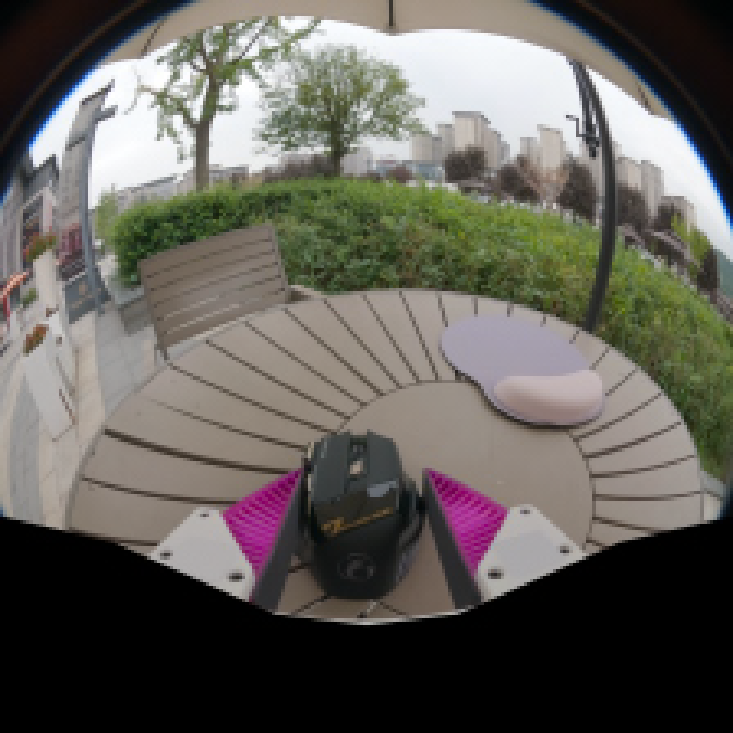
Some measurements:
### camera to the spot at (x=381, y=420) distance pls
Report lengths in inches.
Close to 10.3 inches.

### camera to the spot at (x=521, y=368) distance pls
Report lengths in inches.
About 12.5 inches.

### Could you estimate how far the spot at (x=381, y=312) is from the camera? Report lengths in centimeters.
Roughly 45.2 centimeters from the viewpoint.

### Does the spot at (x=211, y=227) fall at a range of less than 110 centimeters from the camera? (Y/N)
N.

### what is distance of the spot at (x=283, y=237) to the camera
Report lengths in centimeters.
Maybe 218.1 centimeters.

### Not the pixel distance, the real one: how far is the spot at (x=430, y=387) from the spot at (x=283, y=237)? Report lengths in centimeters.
231.8 centimeters or so.

